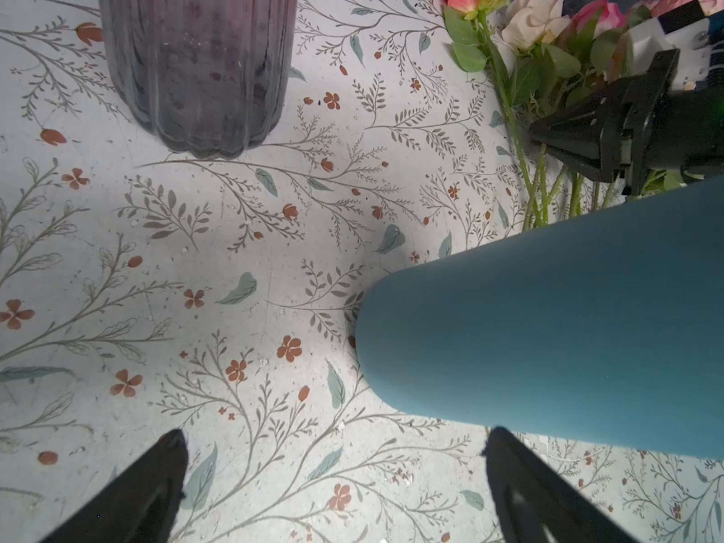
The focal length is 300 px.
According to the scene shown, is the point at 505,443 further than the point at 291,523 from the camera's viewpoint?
No

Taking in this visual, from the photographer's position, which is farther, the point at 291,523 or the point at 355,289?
the point at 355,289

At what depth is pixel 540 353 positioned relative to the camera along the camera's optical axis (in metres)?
0.112

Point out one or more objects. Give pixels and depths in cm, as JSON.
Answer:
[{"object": "table", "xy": [42, 282], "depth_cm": 14.6}]

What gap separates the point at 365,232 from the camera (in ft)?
0.823

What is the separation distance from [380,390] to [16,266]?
0.215m

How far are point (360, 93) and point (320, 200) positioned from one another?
0.115 m

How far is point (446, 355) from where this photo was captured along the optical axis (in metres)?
0.146

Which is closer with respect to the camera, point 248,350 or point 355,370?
point 248,350

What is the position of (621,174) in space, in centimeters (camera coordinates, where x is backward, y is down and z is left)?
(-31.1, -8.6, -24.3)

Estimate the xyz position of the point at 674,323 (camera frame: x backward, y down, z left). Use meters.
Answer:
(-0.085, 0.012, -0.079)

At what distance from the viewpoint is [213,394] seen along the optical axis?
0.174 m

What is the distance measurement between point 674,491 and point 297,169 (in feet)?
1.726

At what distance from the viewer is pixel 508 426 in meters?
0.147

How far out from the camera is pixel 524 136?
392 millimetres

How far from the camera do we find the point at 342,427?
207 millimetres

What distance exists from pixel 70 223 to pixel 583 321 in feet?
0.793

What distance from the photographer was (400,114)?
300mm
